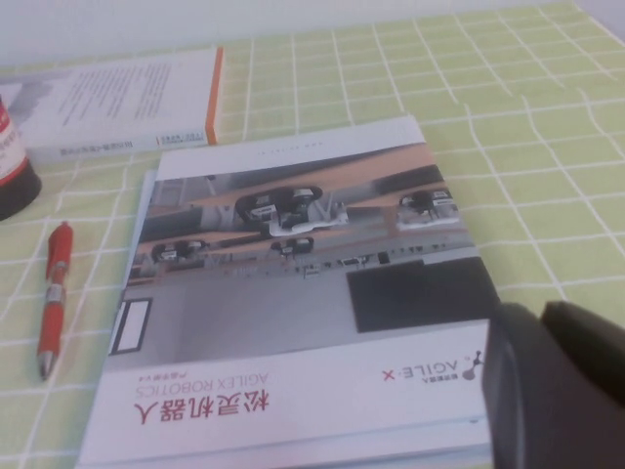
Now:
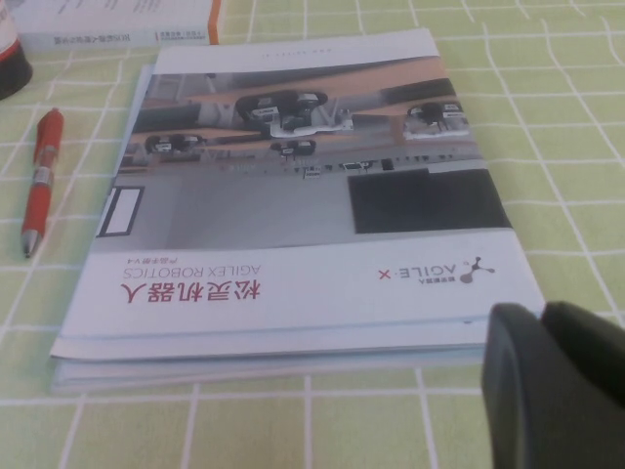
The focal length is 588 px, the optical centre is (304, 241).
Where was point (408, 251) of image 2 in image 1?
[410, 348]
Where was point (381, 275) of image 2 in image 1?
[385, 376]
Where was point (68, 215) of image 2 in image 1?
[81, 331]
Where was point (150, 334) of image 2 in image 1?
[165, 456]
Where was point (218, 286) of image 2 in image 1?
[227, 399]
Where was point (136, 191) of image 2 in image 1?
[144, 304]
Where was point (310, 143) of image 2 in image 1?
[308, 240]
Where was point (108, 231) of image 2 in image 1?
[120, 347]
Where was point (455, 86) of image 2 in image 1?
[443, 171]
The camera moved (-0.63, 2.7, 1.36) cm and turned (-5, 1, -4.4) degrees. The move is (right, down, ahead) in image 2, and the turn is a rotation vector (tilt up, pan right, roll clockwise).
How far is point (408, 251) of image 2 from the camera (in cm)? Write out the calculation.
Same point in image 1: (410, 348)
Lens distortion: small
Without the rotation = (410, 348) rotated by (5, -1, 4.4) degrees = (392, 303)
Disparity in y = 303 - 251 = 52 px
Pixels from centre = 303 - 241 = 62 px
Depth = (focal length * move down - pixels from centre * move ahead) / disparity = (588 * 2.7 - 62 * 1.36) / 52 = (1587.6 - 84.32) / 52 = 1503.28 / 52 = 28.9 cm
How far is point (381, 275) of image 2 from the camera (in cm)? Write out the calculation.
Same point in image 1: (385, 376)
Lens distortion: small
Without the rotation = (385, 376) rotated by (5, -1, 4.4) degrees = (365, 328)
Disparity in y = 328 - 275 = 53 px
Pixels from centre = 328 - 241 = 87 px
Depth = (focal length * move down - pixels from centre * move ahead) / disparity = (588 * 2.7 - 87 * 1.36) / 53 = (1587.6 - 118.32) / 53 = 1469.28 / 53 = 27.7 cm
